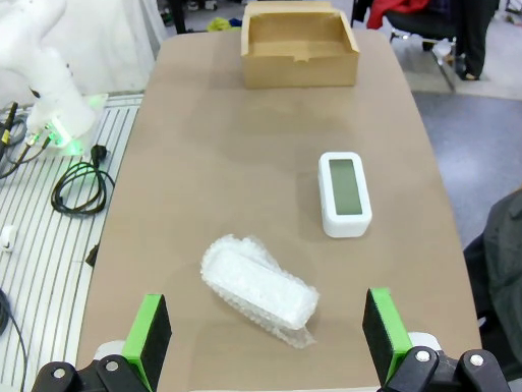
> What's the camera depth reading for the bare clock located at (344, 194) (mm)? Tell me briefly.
558 mm, roughly.
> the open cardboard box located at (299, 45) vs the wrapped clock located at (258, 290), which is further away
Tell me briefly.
The open cardboard box is deeper.
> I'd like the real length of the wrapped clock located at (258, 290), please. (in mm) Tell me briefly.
I'd guess 156 mm.
